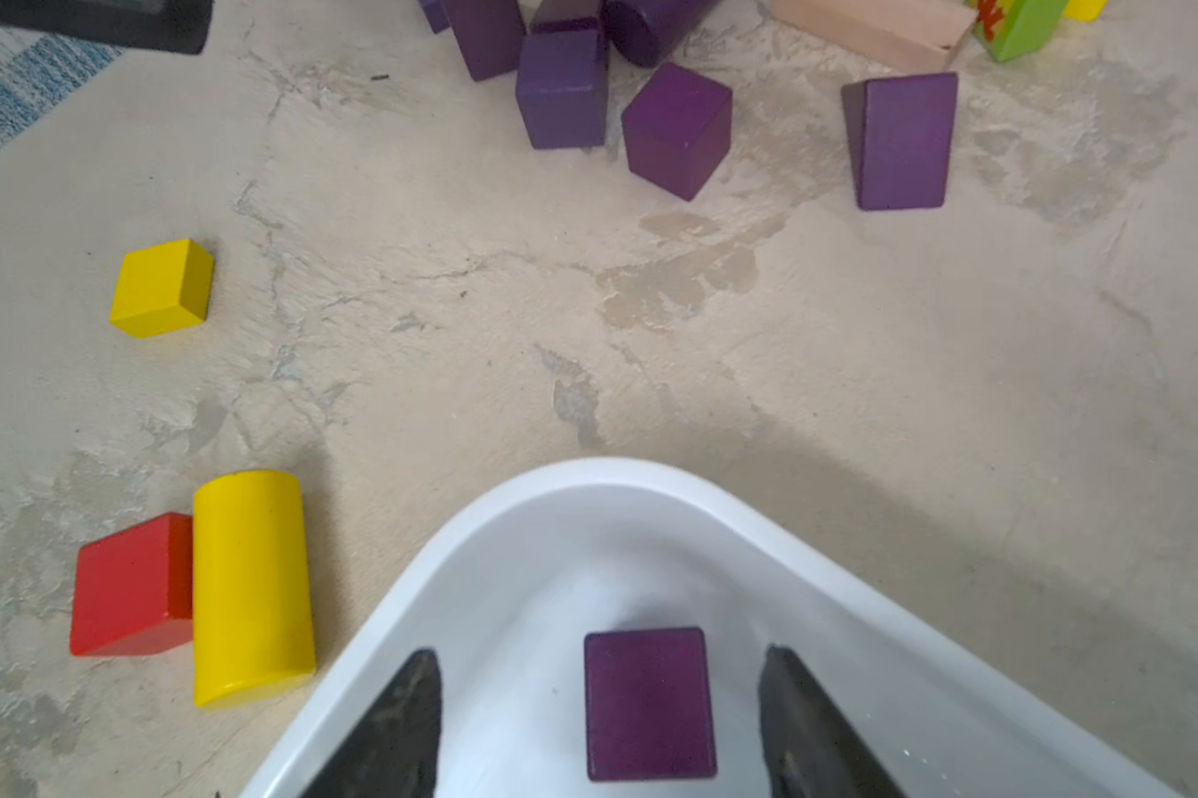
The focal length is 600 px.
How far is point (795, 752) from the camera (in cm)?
8.0
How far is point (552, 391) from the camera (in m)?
0.209
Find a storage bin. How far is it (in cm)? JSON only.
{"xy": [822, 589], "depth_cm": 11.2}
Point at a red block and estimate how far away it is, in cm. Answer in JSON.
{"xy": [132, 586], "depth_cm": 17.2}
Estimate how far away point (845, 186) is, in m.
0.223
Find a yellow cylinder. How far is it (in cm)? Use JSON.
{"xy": [251, 586], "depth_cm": 17.0}
